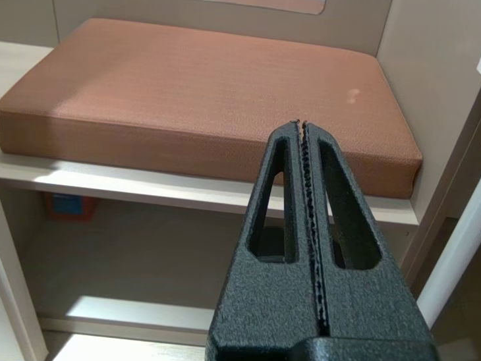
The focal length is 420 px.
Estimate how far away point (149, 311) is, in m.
0.840
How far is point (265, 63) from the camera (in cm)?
84.5
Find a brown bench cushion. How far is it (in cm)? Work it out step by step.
Pixel: (149, 96)
Edges: (19, 81), (407, 127)
Span in the image = √((407 − 19)² + (127 − 81)²) = 391 px
Real span ≈ 64.3 cm
Distance = focal length × real span ÷ span in the image = 420 × 64.3 ÷ 391 = 69.1 cm
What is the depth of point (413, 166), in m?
0.649
